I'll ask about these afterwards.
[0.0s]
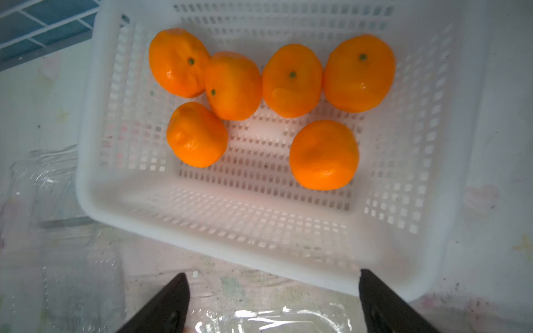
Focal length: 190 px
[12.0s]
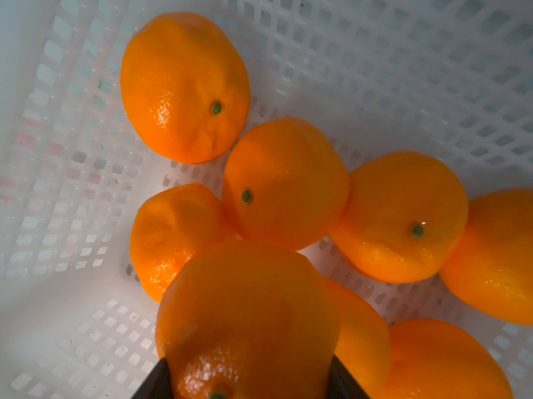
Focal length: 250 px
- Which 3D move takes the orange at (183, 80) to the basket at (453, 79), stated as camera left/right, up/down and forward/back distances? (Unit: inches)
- 5.6 inches right / 0.2 inches up / 0.3 inches forward
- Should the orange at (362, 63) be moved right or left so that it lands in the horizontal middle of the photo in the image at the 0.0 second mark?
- Left
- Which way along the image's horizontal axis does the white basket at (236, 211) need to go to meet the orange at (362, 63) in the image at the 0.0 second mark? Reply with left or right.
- Right
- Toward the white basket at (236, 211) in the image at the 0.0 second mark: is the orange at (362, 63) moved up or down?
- Down
